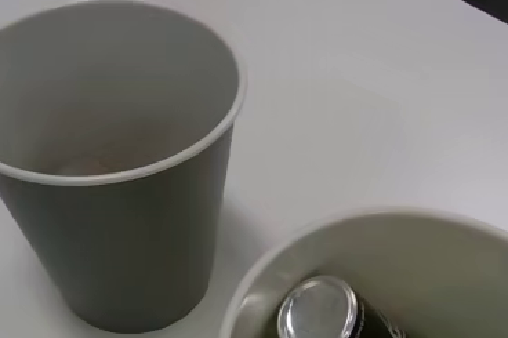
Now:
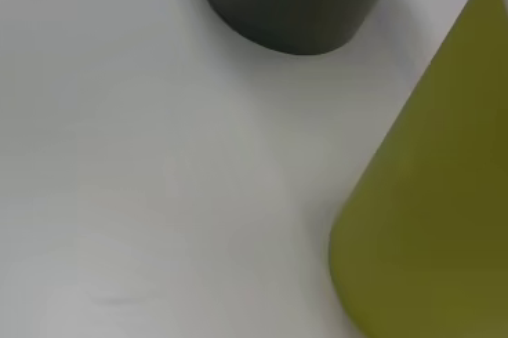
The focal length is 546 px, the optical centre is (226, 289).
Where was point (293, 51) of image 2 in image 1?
[162, 325]
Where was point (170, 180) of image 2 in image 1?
out of view
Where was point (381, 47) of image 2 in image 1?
[237, 278]
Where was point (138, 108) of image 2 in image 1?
out of view
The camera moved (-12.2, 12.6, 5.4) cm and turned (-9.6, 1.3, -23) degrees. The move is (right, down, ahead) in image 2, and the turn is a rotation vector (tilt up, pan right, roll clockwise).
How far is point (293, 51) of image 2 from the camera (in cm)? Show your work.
Same point in image 1: (162, 325)
Lens distortion: small
Corrected for the turn = (162, 325) rotated by (9.6, -1.3, 23) degrees = (158, 205)
Parallax in y = 205 - 51 = 154 px
Pixels from centre = 205 - 289 = -84 px
Depth = (focal length × move down - pixels from centre × move ahead) / parallax = (546 × 12.6 - (-84) × 5.4) / 154 = (6879.6 - (-453.6)) / 154 = 7333.2 / 154 = 47.6 cm
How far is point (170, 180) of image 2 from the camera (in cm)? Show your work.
Same point in image 1: out of view, so can't triangulate
Estimated depth ≈ 39.3 cm
